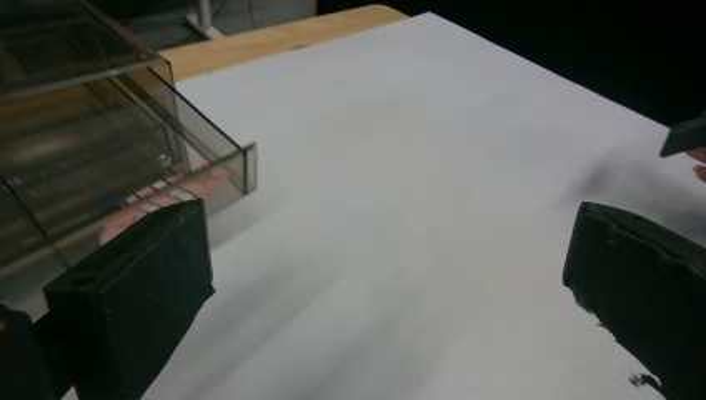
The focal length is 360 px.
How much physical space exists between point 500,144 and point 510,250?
13.8cm

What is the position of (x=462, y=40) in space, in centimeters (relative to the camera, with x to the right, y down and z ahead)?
(16.2, -23.8, 53.7)

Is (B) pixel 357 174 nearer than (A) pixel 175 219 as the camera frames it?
No

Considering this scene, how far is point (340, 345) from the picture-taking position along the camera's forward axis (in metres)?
0.203

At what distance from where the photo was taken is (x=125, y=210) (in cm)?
13.3

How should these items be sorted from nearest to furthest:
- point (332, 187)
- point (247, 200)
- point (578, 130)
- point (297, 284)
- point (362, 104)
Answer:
point (297, 284) → point (247, 200) → point (332, 187) → point (362, 104) → point (578, 130)

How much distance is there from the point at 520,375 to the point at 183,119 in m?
0.233

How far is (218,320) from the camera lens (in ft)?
0.658

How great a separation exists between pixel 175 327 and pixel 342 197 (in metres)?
0.211

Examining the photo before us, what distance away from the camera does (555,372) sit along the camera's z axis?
215mm

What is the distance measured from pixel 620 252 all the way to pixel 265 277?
0.190 m

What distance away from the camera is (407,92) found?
0.407 metres

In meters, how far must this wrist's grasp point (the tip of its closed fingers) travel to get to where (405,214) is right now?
0.170

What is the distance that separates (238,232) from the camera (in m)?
0.242

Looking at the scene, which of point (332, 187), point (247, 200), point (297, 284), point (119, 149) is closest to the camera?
point (119, 149)

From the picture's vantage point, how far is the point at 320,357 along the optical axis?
197mm

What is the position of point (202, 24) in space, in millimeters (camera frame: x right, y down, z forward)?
(-674, -788, 1606)

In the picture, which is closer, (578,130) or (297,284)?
(297,284)

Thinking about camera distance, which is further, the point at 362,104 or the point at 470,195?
the point at 362,104

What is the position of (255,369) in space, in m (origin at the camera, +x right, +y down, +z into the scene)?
(-0.051, 0.088, 0.187)

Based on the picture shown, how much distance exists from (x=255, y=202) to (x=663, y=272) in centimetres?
23.6

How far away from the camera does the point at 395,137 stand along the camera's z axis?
1.132 ft

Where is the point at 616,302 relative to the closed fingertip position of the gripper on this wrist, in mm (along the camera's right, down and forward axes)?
(43, 13, -42)

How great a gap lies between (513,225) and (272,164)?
20.1 centimetres

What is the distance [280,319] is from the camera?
8.17 inches

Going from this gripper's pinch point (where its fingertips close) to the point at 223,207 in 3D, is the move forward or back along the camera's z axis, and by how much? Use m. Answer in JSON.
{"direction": "forward", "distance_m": 0.055}

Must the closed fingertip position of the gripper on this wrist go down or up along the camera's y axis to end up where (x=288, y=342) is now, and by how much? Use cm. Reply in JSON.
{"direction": "down", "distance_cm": 7.1}
